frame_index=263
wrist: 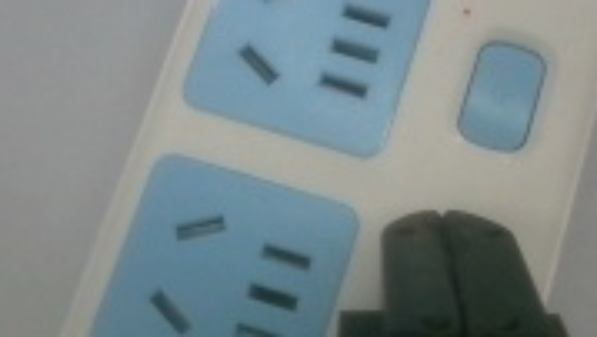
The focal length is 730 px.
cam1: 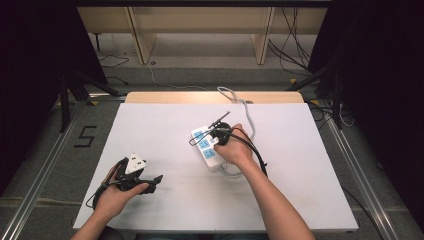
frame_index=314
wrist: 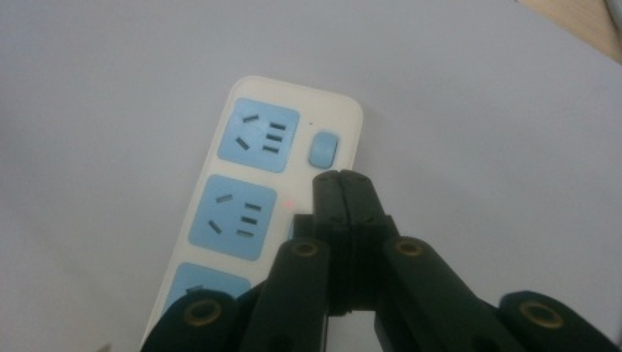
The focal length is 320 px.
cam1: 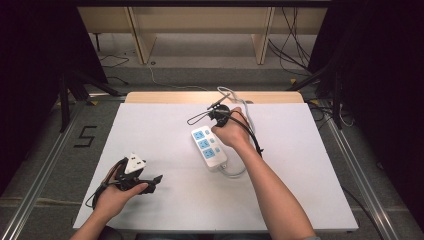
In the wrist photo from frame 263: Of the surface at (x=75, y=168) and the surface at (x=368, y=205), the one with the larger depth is the surface at (x=75, y=168).
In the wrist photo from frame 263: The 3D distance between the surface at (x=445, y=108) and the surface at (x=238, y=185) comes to 3.6cm.
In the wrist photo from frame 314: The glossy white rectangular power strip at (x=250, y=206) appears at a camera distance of 15.1cm.
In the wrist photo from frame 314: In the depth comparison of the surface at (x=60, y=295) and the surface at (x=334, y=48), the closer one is the surface at (x=60, y=295).
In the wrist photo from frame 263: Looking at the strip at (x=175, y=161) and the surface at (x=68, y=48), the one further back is the surface at (x=68, y=48).
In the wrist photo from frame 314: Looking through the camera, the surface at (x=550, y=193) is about 18.5cm away.
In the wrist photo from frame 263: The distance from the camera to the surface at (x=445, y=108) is 11.8cm.
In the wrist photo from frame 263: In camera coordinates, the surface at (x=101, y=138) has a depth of 15.4cm.
